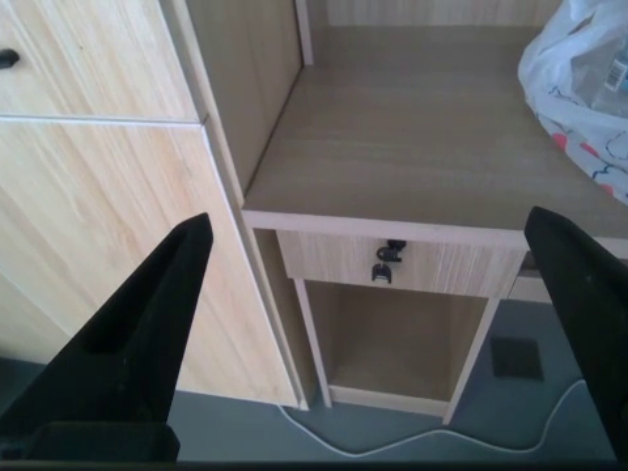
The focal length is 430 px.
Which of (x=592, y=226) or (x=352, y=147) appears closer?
(x=592, y=226)

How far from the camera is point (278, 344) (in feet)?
2.333

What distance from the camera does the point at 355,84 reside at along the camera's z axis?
61.6 cm

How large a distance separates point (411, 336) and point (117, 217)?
2.199ft

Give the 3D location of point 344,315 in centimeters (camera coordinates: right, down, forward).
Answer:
(7.4, 18.9, 99.4)

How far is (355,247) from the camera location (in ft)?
1.634

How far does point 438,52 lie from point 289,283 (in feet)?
1.376

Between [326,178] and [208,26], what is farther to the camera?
[326,178]

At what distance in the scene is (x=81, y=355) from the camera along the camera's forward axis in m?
0.081

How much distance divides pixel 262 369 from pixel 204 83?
0.561 meters

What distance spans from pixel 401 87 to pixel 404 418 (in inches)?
28.24

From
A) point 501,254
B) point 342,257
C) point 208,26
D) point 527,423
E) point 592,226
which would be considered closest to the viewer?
point 208,26

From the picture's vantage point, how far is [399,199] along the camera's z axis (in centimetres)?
46.4

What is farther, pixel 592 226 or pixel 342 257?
pixel 342 257

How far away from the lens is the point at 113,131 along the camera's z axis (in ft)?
1.386

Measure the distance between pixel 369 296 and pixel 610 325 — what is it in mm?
943

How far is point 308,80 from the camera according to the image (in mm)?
632

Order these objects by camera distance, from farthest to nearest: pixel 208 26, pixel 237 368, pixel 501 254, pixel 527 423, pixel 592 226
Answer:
pixel 527 423, pixel 237 368, pixel 501 254, pixel 592 226, pixel 208 26

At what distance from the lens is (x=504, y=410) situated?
936mm

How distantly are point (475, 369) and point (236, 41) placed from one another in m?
0.887

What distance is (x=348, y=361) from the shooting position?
93.0 centimetres

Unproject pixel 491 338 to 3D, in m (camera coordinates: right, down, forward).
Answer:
(0.430, 0.250, 1.017)

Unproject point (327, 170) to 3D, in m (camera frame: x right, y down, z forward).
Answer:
(0.017, -0.075, 0.504)
